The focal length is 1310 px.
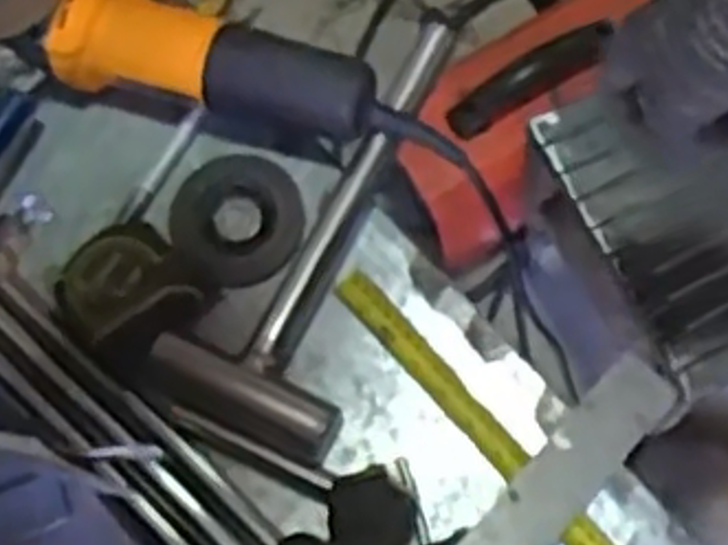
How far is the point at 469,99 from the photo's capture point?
121.4cm

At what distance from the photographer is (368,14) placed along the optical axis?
1490mm

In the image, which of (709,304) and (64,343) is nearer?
(64,343)

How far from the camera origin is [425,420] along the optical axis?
2.679 feet

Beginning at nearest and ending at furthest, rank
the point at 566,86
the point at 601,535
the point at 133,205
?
the point at 601,535, the point at 133,205, the point at 566,86

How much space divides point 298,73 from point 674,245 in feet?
1.135

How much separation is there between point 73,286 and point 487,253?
61.4 centimetres

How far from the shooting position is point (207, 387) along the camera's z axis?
81.9cm

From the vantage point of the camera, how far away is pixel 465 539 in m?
0.782

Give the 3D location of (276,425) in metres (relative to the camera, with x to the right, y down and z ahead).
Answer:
(-0.053, 0.093, 0.810)

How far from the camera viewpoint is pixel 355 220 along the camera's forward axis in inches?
33.79

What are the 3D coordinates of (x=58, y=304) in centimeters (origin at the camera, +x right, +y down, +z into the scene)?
(-19.1, 2.0, 84.4)

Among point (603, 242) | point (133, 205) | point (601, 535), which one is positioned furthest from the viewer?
point (603, 242)

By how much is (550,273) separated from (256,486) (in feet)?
2.164

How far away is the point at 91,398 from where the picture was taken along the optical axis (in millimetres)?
832

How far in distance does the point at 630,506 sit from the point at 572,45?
56.4 cm

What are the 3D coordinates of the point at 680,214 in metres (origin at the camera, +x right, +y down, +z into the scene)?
(0.247, -0.045, 1.005)

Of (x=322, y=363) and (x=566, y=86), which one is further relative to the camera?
(x=566, y=86)

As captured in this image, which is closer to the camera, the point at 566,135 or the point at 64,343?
the point at 64,343

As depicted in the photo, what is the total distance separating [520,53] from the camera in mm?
1278

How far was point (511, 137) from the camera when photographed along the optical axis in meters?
1.223

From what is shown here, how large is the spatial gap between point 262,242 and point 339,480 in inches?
6.56

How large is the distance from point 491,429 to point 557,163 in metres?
0.296
